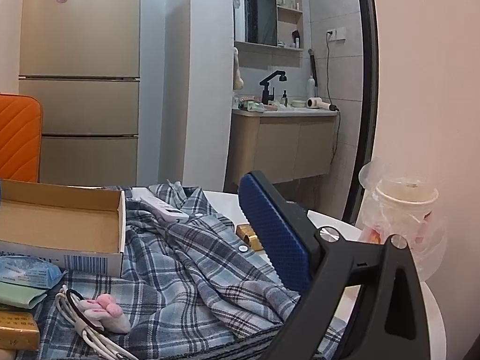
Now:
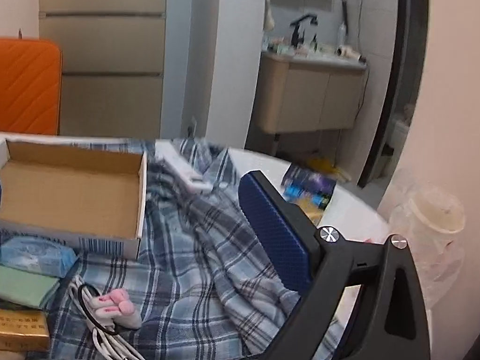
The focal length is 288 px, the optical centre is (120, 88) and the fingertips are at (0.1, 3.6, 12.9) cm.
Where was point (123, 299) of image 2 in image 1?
[110, 302]
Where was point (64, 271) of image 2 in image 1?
[51, 283]
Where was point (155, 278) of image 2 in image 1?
[140, 291]
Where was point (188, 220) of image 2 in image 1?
[167, 245]
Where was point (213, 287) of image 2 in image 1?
[198, 296]
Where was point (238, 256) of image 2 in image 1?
[218, 267]
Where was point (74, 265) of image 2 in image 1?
[60, 282]
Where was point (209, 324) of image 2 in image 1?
[198, 328]
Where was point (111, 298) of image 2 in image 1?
[99, 302]
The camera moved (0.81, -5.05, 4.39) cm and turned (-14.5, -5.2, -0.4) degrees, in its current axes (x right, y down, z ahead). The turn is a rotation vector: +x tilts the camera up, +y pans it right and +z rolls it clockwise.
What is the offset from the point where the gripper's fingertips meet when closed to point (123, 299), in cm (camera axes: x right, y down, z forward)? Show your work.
Same point in image 1: (110, 302)
Lens distortion: large, but it mostly cancels out here
Corrected for the turn = (110, 302) rotated by (14.5, 5.2, 0.4) degrees = (135, 205)
Parallax in y = 205 − 299 = -94 px
Pixels from centre = 205 − 88 = 117 px
Depth = (focal length × move down − pixels from centre × move ahead) ÷ parallax = (288 × (-5.05) − 117 × 4.39) ÷ (-94) = (-1454.4 − 513.63) ÷ (-94) = -1968.03 ÷ (-94) = 20.9 cm
Right of the camera ≈ 0.3 cm
Down from the camera ≈ 19.1 cm
Offset = (right, down, depth) − fingertips = (0.3, 19.1, 20.9) − (0.1, 3.6, 12.9) = (0.2, 15.5, 8.0) cm
Between the fingers? no
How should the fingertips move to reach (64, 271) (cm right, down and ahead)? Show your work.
Same point in image 1: (51, 283)
Lens distortion: large, but it mostly cancels out here
Corrected for the turn = (51, 283) rotated by (14.5, 5.2, 0.4) degrees = (84, 188)
Parallax in y = 188 − 271 = -83 px
Pixels from centre = 188 − 88 = 100 px
Depth = (focal length × move down − pixels from centre × move ahead) ÷ parallax = (288 × (-5.05) − 100 × 4.39) ÷ (-83) = (-1454.4 − 439) ÷ (-83) = -1893.4 ÷ (-83) = 22.8 cm
Right of the camera ≈ -5.2 cm
Down from the camera ≈ 17.3 cm
Offset = (right, down, depth) − fingertips = (-5.2, 17.3, 22.8) − (0.1, 3.6, 12.9) = (-5.3, 13.7, 9.9) cm
Between the fingers? no
